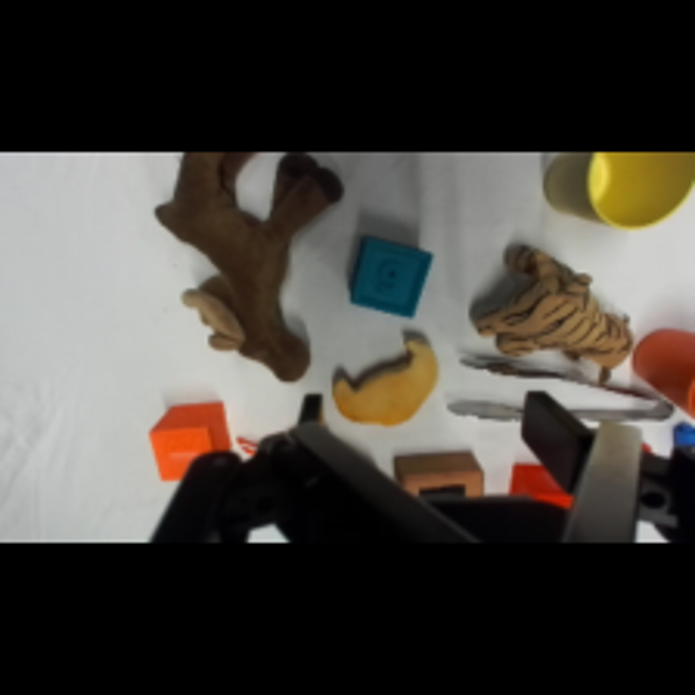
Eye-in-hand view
**Question:** Identify whichever of the spot at <131, 525> and the spot at <63, 193> lies farther from the camera.
(A) the spot at <63, 193> (B) the spot at <131, 525>
**Answer:** (B)

**Question:** I want to know how far the spot at <408, 445> is from the camera.
(A) 92cm (B) 42cm
**Answer:** (B)

**Question:** From the spot at <408, 445>, how far is the spot at <172, 181>?
(A) 35cm (B) 323cm (C) 73cm (D) 154cm
**Answer:** (A)

**Question:** The spot at <17, 324> is how far from the camera?
(A) 37cm (B) 60cm (C) 159cm (D) 98cm
**Answer:** (A)

**Question:** Estimate how far the spot at <13, 268> lies from the spot at <63, 193> in the physical scene.
(A) 9cm (B) 13cm (C) 6cm
**Answer:** (A)

**Question:** Please estimate how far the spot at <131, 525> lies from the spot at <485, 370>.
(A) 95cm (B) 44cm
**Answer:** (B)

**Question:** Work out how far the spot at <172, 181> is from the camera's viewpoint.
(A) 33cm (B) 48cm
**Answer:** (A)

**Question:** So how far away from us is the spot at <485, 370> in this picture?
(A) 18cm (B) 37cm (C) 78cm (D) 8cm
**Answer:** (B)

